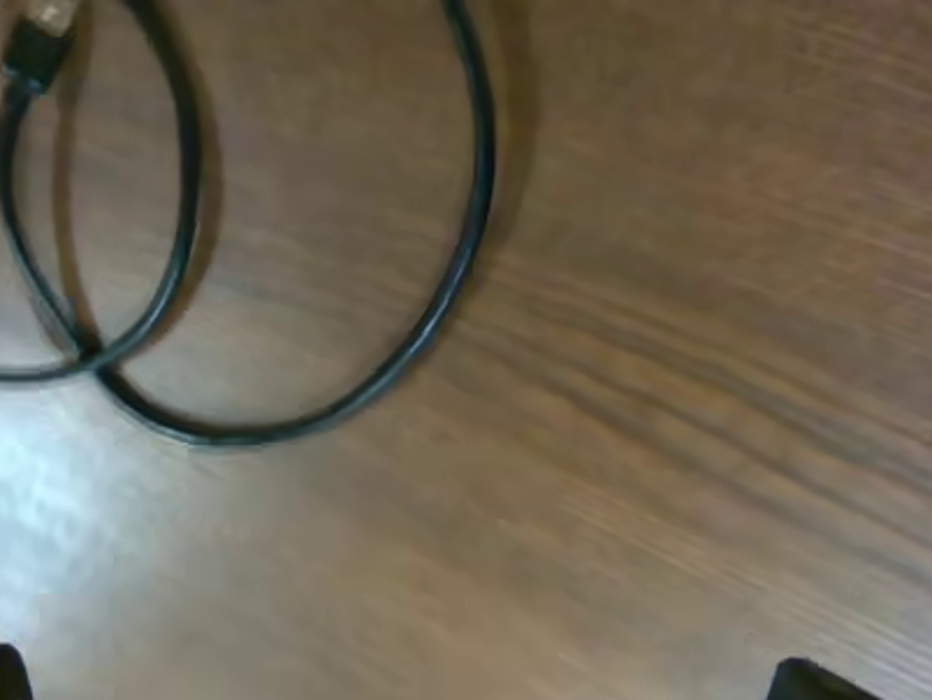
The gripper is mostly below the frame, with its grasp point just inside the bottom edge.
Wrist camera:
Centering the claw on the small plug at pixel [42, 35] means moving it 4.5 inches left and 3.2 inches up.
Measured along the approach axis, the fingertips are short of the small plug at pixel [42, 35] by 7.4 inches.
